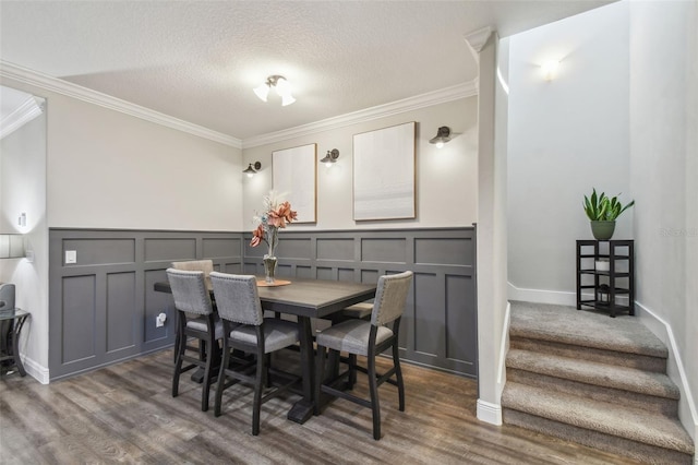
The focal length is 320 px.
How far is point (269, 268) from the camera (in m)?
2.797
